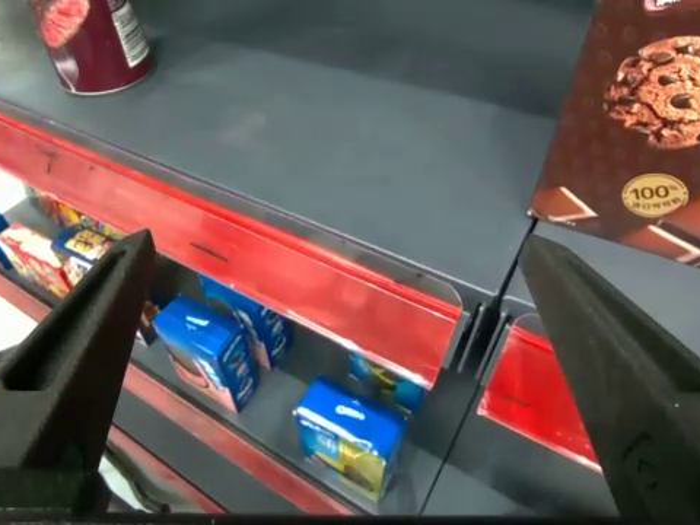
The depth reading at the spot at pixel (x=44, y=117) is 28.5 centimeters.
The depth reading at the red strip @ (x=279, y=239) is 22.3 centimeters.
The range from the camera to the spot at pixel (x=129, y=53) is 29.7 centimeters.
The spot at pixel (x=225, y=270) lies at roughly 24.7 centimeters from the camera.
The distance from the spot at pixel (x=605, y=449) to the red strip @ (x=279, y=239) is 15.9 centimeters.
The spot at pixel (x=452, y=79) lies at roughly 29.4 centimeters from the camera.
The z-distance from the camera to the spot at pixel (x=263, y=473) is 54.1 centimeters.
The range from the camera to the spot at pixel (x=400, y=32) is 33.5 centimeters.
